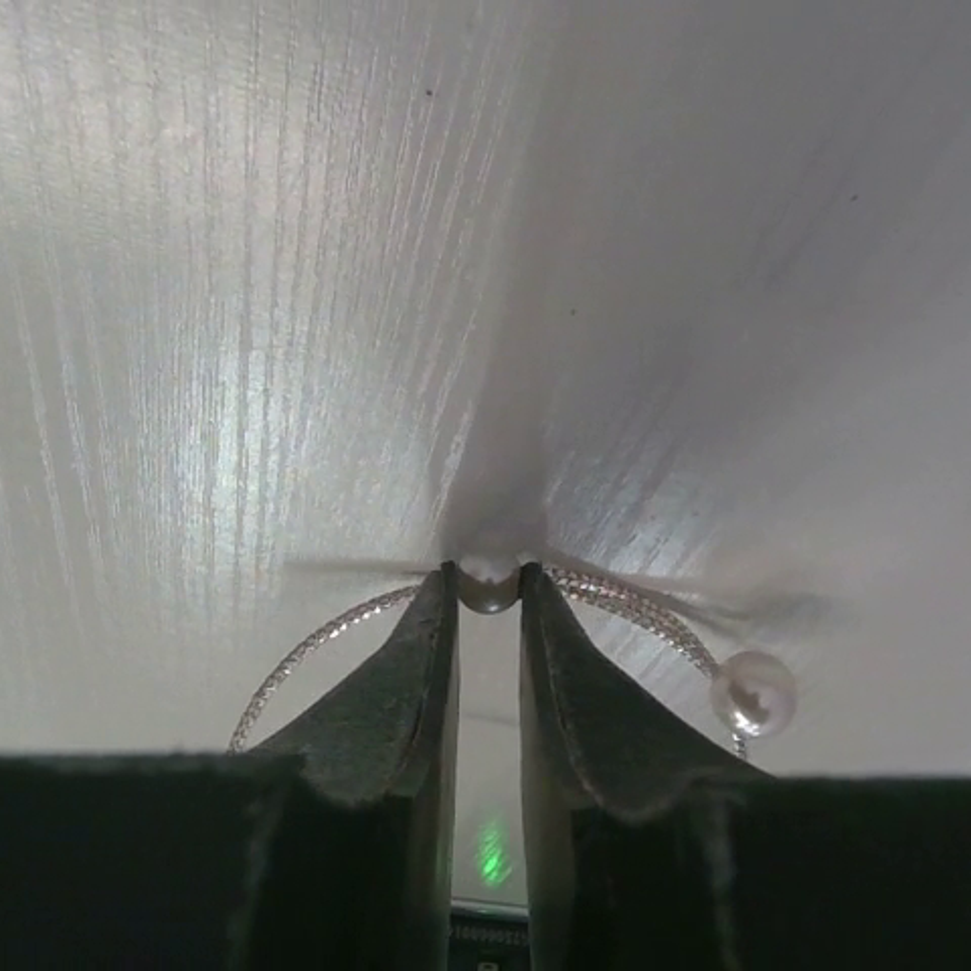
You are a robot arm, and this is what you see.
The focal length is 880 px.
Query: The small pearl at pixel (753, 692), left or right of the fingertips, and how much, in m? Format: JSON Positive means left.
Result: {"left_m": -0.053}
